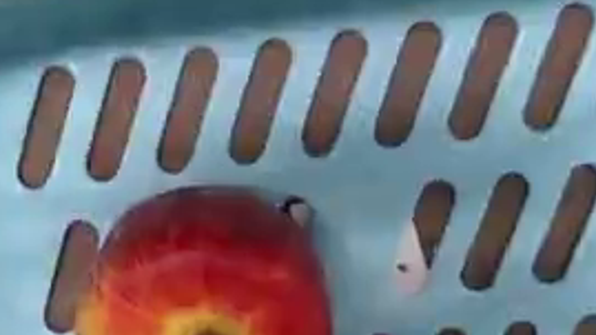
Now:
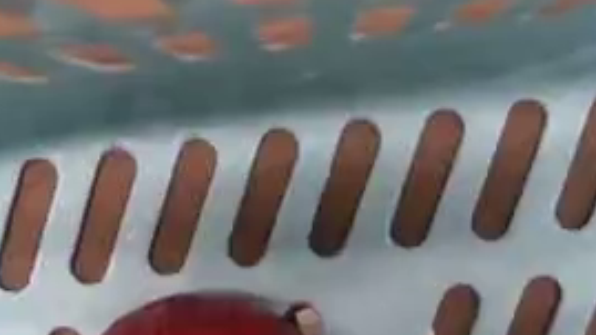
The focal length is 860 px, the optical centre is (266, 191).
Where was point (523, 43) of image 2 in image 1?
out of view
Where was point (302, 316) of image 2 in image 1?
[295, 209]
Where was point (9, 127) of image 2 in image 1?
[33, 37]
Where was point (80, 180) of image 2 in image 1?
[95, 87]
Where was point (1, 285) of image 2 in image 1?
[23, 181]
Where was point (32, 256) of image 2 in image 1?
[51, 156]
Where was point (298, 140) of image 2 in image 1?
[292, 50]
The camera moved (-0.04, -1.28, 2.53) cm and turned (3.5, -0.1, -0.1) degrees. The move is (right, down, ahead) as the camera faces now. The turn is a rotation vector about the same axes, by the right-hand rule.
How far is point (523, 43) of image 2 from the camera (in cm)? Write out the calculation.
In image 1: out of view, so can't triangulate
Depth: about 21.9 cm
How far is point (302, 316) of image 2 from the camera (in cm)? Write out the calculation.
In image 1: (295, 209)
Lens distortion: small
Corrected for the turn = (295, 209) rotated by (-3.5, 0.1, 0.1) degrees = (297, 262)
Shift in y = 262 - 316 = -54 px
Pixels from centre = 262 - 191 = 71 px
Depth = (focal length * move down - pixels from centre * move ahead) / shift = (860 * (-1.28) - 71 * 2.53) / (-54) = (-1100.8 - 179.63) / (-54) = -1280.43 / (-54) = 23.7 cm
